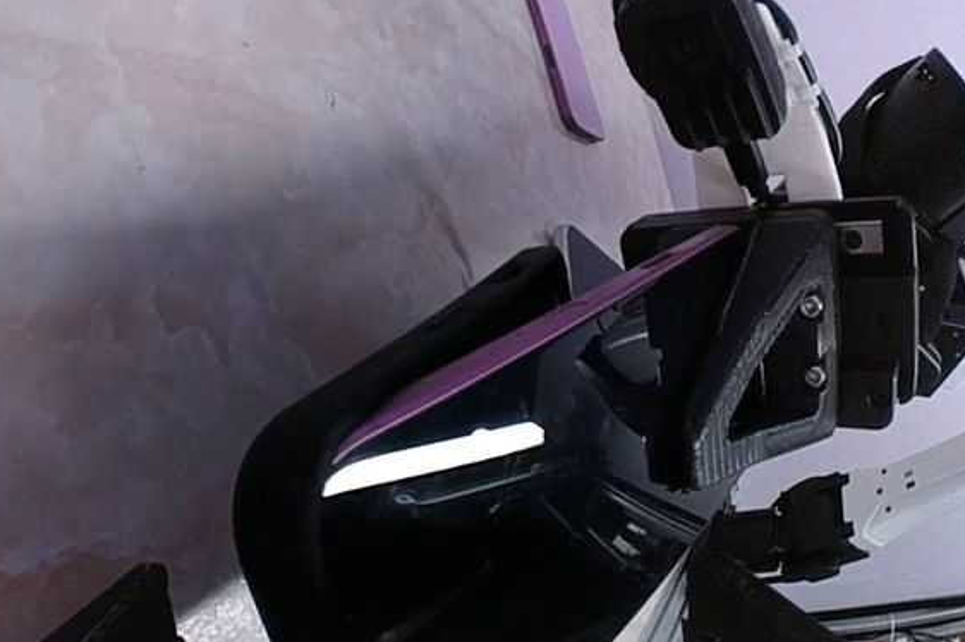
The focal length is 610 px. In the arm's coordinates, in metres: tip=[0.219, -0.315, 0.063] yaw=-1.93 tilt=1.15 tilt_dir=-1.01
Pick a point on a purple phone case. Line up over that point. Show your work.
Purple phone case: at (536, 333)
Going straight down, the gripper lands at: (231, 574)
Offset right in the image ≈ -0.004 m
Offset up in the image ≈ 0.042 m
Image right, in the arm's axes = (cos(yaw), sin(yaw)) = (cos(-1.93), sin(-1.93)) = (-0.352, -0.936)
Image up, in the arm's axes = (-sin(yaw), cos(yaw)) = (0.936, -0.352)
Move = offset right × image right + offset up × image up = -0.004 × (-0.352, -0.936) + 0.042 × (0.936, -0.352) = (0.041, -0.011) m
Target = tip + move = (0.219, -0.315) + (0.041, -0.011) = (0.260, -0.326) m
Length of the move = √(0.041² + (-0.011)²) = 0.042 m
Lined up to begin with (within 0.02 m)? 0.042 ≥ 0.02, so no
